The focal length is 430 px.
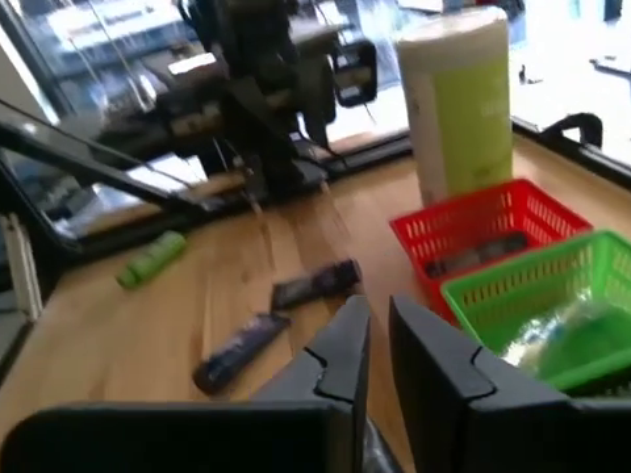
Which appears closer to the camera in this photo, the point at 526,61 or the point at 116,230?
the point at 116,230

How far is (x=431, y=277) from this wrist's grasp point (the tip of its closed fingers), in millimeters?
316

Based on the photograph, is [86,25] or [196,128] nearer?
[196,128]

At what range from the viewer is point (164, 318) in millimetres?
494

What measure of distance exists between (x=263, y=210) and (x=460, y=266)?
0.339 metres

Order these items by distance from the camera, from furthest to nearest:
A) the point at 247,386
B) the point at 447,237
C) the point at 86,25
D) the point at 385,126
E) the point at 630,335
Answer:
the point at 86,25 → the point at 385,126 → the point at 447,237 → the point at 247,386 → the point at 630,335

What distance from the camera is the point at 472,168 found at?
42.3 cm

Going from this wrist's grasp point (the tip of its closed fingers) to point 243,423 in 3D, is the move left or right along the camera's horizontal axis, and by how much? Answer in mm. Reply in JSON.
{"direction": "left", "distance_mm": 24}

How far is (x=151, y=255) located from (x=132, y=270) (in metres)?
0.030

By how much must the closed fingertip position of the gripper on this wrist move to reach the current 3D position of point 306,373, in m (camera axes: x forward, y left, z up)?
(-0.043, 0.019, -0.003)

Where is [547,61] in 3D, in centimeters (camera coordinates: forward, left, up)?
(331.5, -188.4, 142.6)

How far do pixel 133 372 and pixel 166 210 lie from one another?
12.67 inches

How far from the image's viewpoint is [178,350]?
445 millimetres

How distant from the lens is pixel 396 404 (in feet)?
1.062

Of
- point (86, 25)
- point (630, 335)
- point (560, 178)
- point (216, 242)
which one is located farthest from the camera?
point (86, 25)

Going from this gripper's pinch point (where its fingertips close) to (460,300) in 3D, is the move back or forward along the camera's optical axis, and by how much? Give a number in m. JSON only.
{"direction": "forward", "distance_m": 0.230}

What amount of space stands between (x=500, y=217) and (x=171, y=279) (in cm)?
40.7

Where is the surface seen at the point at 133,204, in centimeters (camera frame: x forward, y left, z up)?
(76.7, 31.8, 5.7)

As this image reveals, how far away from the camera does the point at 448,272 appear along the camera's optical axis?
40.3 centimetres

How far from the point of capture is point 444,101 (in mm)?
390

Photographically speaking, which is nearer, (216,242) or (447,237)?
(447,237)

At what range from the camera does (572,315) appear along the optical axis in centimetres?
30.4

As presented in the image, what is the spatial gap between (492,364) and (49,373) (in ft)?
1.717

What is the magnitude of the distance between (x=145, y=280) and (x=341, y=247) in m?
0.264

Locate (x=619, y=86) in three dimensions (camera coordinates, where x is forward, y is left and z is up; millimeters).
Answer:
(2525, -1908, 945)

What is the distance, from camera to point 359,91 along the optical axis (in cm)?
38.4

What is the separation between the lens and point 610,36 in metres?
3.215
